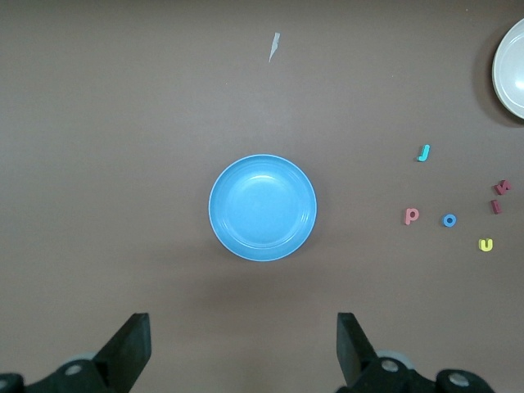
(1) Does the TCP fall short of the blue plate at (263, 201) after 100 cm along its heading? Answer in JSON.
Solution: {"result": false}
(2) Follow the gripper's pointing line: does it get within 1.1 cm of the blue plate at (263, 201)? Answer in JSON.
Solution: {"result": false}
